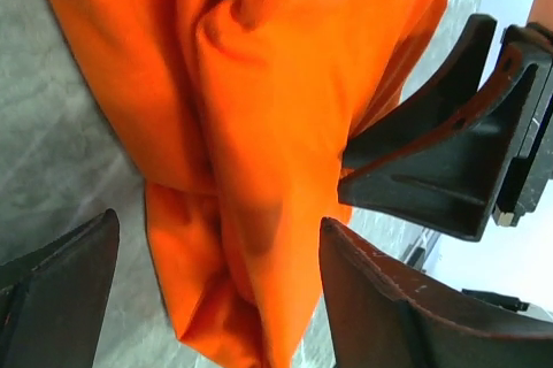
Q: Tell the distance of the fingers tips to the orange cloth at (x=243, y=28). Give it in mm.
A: 63 millimetres
